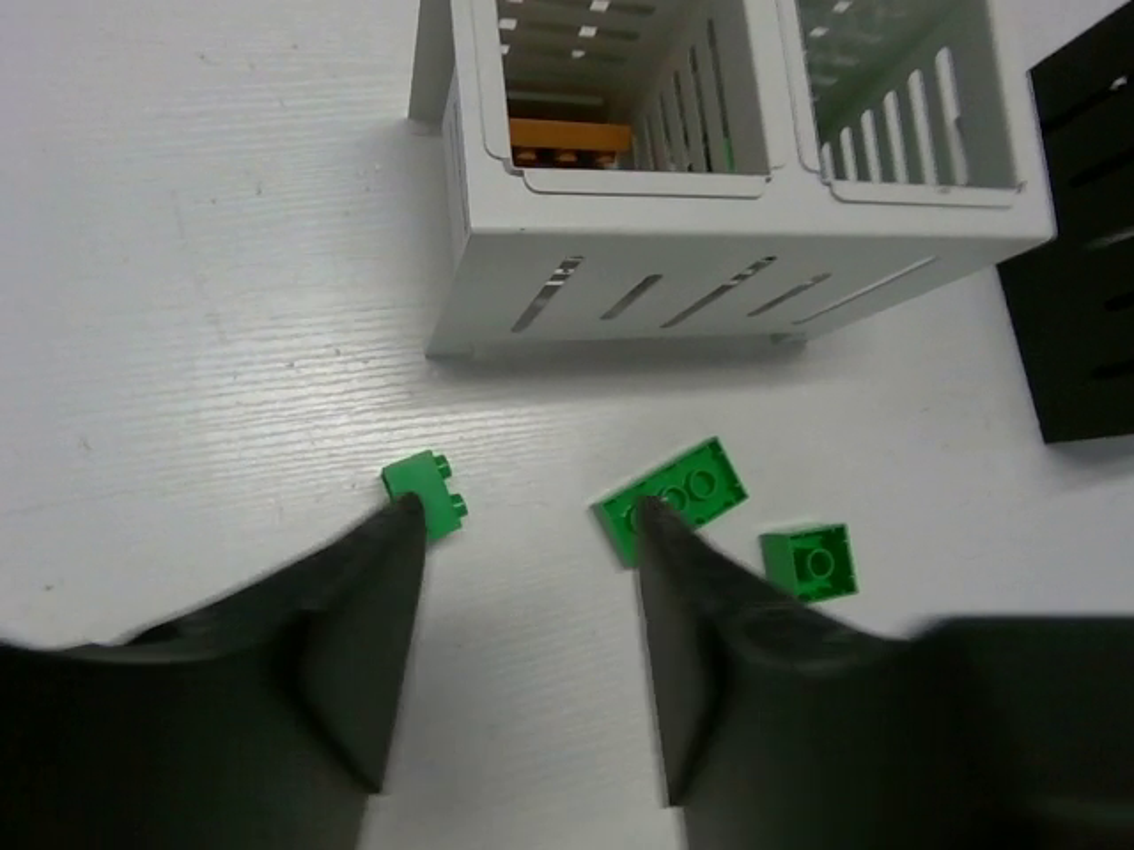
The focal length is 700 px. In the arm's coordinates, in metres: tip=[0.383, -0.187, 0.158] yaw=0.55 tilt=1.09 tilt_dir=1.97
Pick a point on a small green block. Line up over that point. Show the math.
Small green block: at (699, 482)
Spot straight below the gripper: (451, 530)
Error right in the picture ≈ 0.113 m
Error up in the picture ≈ 0.023 m
Picture right, in the arm's axes = (cos(yaw), sin(yaw)) = (cos(0.55), sin(0.55)) = (0.853, 0.523)
Picture up, in the arm's axes = (-sin(yaw), cos(yaw)) = (-0.523, 0.853)
Move = error right × picture right + error up × picture up = 0.113 × (0.853, 0.523) + 0.023 × (-0.523, 0.853) = (0.084, 0.079) m
New position = tip + move = (0.383, -0.187) + (0.084, 0.079) = (0.467, -0.108) m
Length of the move = √(0.084² + 0.079²) = 0.115 m
Lined up before the move (within 0.02 m)? 0.115 ≥ 0.02, so no
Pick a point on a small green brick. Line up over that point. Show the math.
Small green brick: at (422, 473)
Spot straight below the gripper: (451, 530)
Error right in the picture ≈ -0.011 m
Error up in the picture ≈ 0.020 m
Picture right, in the arm's axes = (cos(yaw), sin(yaw)) = (cos(0.55), sin(0.55)) = (0.853, 0.523)
Picture up, in the arm's axes = (-sin(yaw), cos(yaw)) = (-0.523, 0.853)
Move = error right × picture right + error up × picture up = -0.011 × (0.853, 0.523) + 0.020 × (-0.523, 0.853) = (-0.020, 0.011) m
New position = tip + move = (0.383, -0.187) + (-0.020, 0.011) = (0.363, -0.176) m
Length of the move = √((-0.020)² + 0.011²) = 0.023 m
Lined up before the move (within 0.02 m)? 0.023 ≥ 0.02, so no
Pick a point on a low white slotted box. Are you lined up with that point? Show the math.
Low white slotted box: at (837, 158)
Spot straight below the gripper: (451, 530)
Error right in the picture ≈ 0.156 m
Error up in the picture ≈ 0.160 m
Picture right, in the arm's axes = (cos(yaw), sin(yaw)) = (cos(0.55), sin(0.55)) = (0.853, 0.523)
Picture up, in the arm's axes = (-sin(yaw), cos(yaw)) = (-0.523, 0.853)
Move = error right × picture right + error up × picture up = 0.156 × (0.853, 0.523) + 0.160 × (-0.523, 0.853) = (0.049, 0.218) m
New position = tip + move = (0.383, -0.187) + (0.049, 0.218) = (0.432, 0.031) m
Length of the move = √(0.049² + 0.218²) = 0.223 m
Lined up (within 0.02 m)? 0.223 ≥ 0.02, so no
